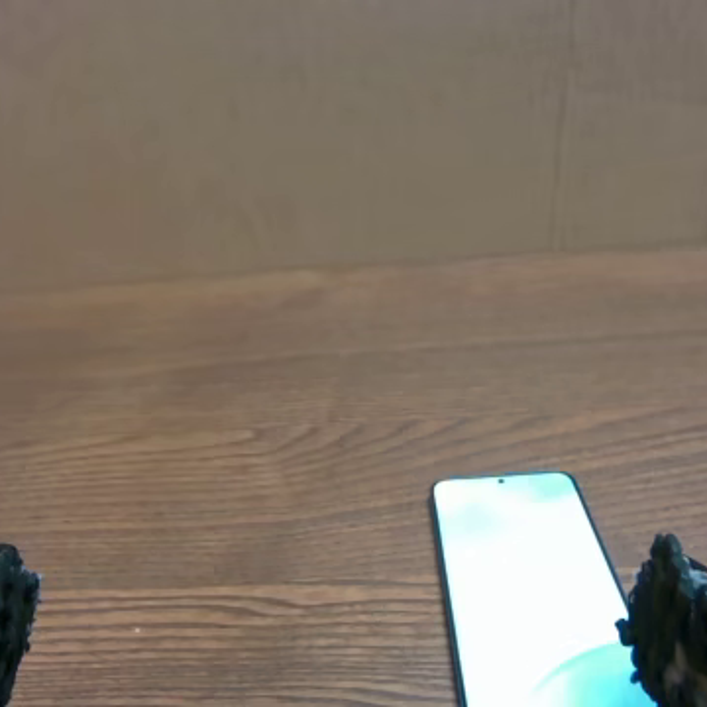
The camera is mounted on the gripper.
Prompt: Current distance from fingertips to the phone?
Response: 21.1 cm.

